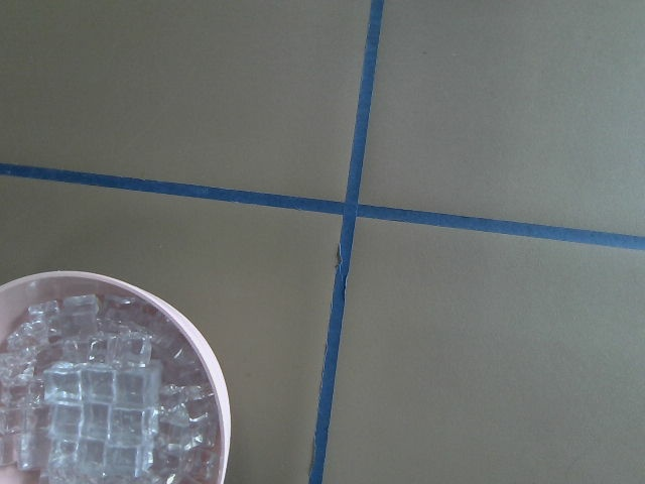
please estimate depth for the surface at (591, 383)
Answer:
13.9 in
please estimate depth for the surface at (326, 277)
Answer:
14.6 in
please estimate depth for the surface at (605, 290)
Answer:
14.0 in
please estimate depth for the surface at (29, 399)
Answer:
12.9 in
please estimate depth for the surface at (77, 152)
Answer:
15.4 in
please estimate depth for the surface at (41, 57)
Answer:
15.7 in
